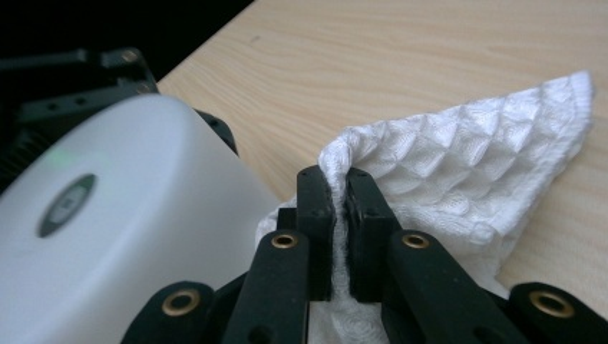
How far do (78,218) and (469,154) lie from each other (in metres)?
0.12

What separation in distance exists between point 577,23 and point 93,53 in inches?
10.74

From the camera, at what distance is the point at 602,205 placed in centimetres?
13.3

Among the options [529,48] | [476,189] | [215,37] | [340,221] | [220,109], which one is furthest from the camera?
[215,37]

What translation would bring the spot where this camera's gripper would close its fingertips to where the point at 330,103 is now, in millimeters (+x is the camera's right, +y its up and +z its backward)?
(13, 62, -141)

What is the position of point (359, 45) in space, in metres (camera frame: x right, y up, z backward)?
(0.051, 0.116, -0.285)

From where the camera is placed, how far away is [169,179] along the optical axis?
0.07m

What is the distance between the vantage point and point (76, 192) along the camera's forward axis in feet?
0.28

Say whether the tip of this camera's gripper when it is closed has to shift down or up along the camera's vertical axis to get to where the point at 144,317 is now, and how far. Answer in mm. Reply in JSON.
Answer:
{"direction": "down", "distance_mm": 18}

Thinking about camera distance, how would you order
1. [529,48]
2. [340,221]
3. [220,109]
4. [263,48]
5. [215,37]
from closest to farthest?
[340,221] < [529,48] < [220,109] < [263,48] < [215,37]

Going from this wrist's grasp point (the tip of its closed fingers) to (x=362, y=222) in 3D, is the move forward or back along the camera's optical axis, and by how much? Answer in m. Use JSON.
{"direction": "back", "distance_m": 0.041}

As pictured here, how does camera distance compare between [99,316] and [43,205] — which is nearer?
[99,316]

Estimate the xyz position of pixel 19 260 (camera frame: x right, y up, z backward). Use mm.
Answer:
(-71, -22, -78)

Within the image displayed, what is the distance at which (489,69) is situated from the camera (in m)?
0.20

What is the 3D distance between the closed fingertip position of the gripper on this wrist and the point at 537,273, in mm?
96

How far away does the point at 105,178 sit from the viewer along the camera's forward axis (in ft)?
0.27

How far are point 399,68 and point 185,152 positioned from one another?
21.0 cm

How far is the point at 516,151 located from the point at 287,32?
315mm

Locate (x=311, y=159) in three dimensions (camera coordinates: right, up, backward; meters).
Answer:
(0.006, 0.008, -0.225)

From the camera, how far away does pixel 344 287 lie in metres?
0.08

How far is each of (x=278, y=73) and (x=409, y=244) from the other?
279mm

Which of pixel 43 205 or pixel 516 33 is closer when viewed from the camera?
pixel 43 205

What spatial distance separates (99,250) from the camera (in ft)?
0.22

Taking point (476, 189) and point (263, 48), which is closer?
point (476, 189)

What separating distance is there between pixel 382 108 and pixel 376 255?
0.17 meters

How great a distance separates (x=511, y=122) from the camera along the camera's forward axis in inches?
4.80

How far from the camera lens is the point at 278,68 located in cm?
32.5
